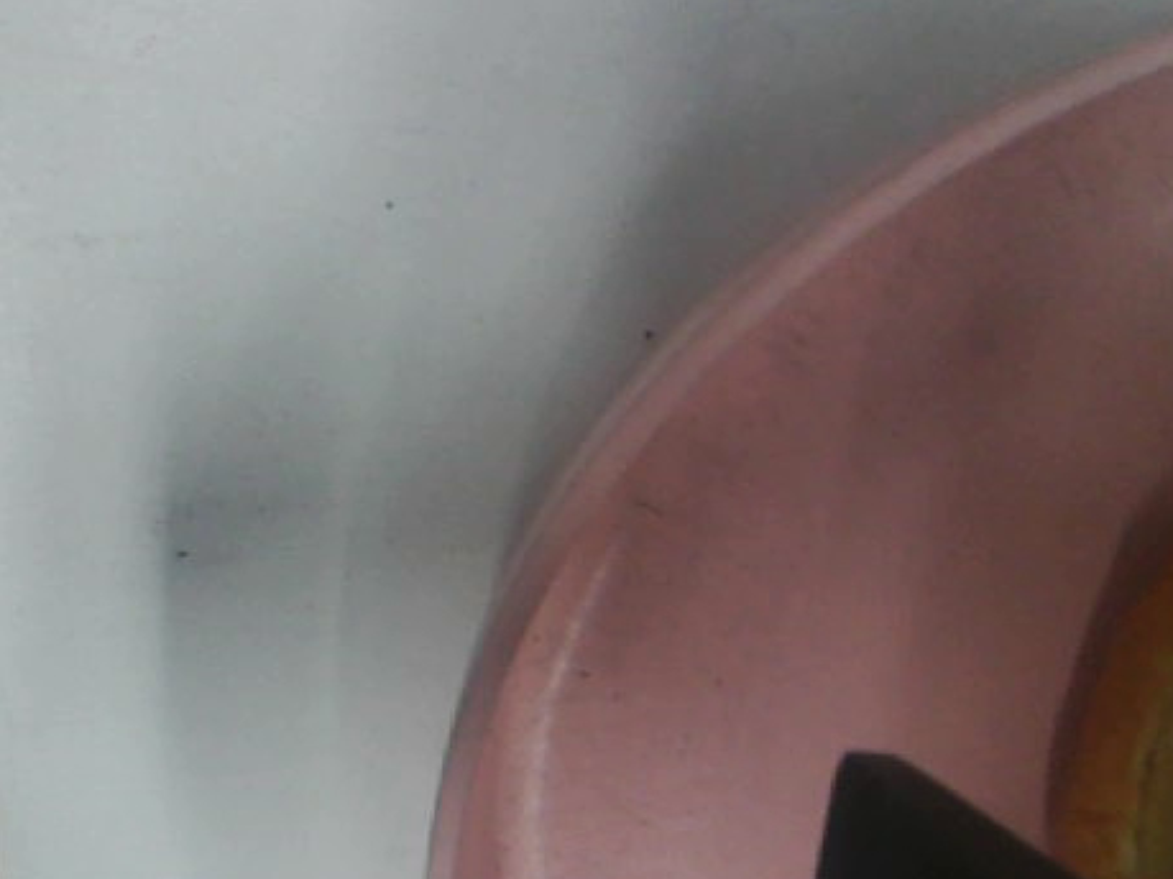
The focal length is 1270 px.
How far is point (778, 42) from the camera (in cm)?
15.3
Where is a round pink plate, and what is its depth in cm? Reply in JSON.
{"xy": [785, 640], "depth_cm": 16.7}
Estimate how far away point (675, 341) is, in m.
0.16
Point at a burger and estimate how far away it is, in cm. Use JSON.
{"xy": [1148, 719], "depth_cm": 15.1}
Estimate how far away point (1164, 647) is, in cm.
15.3
